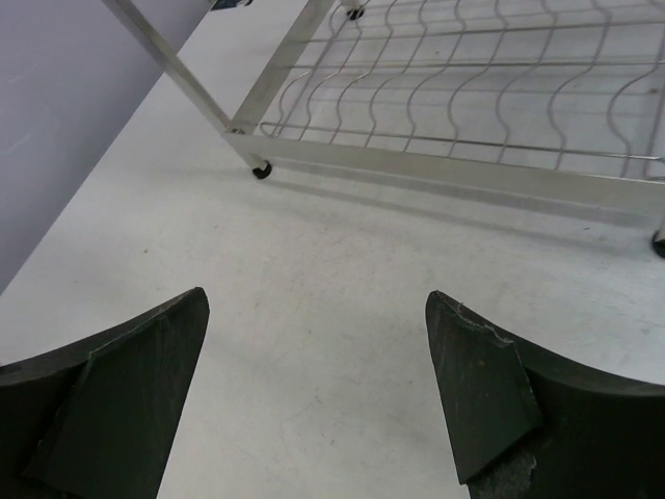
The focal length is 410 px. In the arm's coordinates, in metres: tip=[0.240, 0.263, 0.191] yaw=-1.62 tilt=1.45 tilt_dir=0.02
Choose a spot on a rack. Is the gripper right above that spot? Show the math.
Rack: at (527, 98)
Spot straight below the gripper: (438, 397)
Error right in the picture ≈ 0.113 m
Error up in the picture ≈ 0.247 m
Picture right, in the arm's axes = (cos(yaw), sin(yaw)) = (cos(-1.62), sin(-1.62)) = (-0.049, -0.999)
Picture up, in the arm's axes = (-sin(yaw), cos(yaw)) = (0.999, -0.049)
Move = error right · picture right + error up · picture up = 0.113 · (-0.049, -0.999) + 0.247 · (0.999, -0.049) = (0.241, -0.125) m
New position = tip + move = (0.240, 0.263) + (0.241, -0.125) = (0.481, 0.138) m
Distance to move = √(0.241² + (-0.125)²) = 0.271 m
Lined up (within 0.02 m)? 0.271 ≥ 0.02, so no
